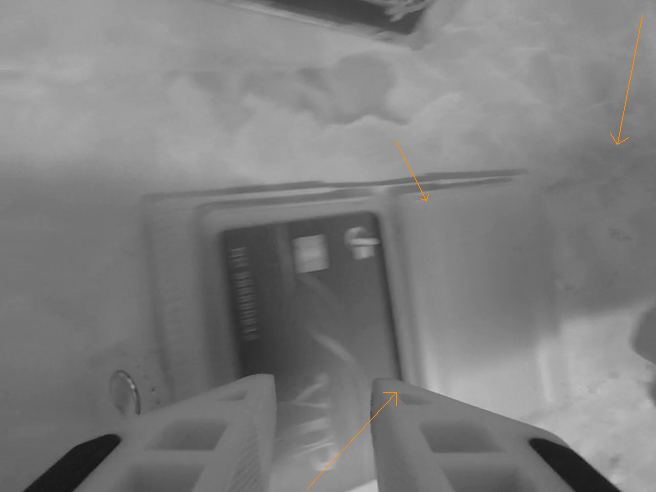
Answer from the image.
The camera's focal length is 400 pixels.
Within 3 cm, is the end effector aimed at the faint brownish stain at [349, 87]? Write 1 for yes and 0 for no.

0

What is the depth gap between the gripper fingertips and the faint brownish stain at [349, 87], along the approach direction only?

about 8.9 cm

